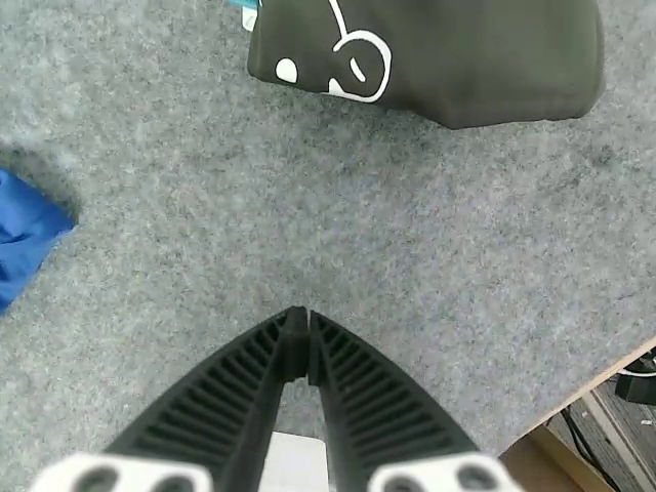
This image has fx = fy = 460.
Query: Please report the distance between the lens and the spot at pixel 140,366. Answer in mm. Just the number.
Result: 244
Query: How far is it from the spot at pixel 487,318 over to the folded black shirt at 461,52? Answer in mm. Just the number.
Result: 139
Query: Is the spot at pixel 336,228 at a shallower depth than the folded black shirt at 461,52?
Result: No.
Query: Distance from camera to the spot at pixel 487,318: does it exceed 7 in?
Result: Yes.
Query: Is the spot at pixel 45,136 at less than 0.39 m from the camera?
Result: Yes.
